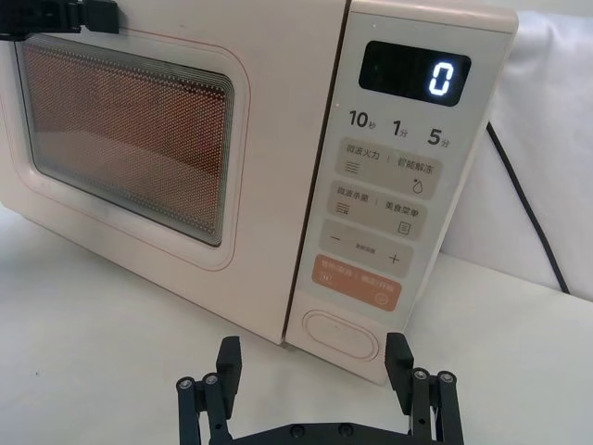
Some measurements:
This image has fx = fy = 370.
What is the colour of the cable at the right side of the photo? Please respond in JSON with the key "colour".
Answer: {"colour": "black"}
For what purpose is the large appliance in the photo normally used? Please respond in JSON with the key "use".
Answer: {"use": "heating or cooking food"}
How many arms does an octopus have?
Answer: Eight arms.
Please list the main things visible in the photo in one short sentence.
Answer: The photo shows a microwave oven, a black cable, white fabric, a white surface and black gripper fingers.
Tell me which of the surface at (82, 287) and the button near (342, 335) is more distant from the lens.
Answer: The surface at (82, 287).
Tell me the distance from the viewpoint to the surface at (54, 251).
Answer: About 36.9 centimeters.
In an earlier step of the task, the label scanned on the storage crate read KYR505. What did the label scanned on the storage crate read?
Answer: It read KYR505.
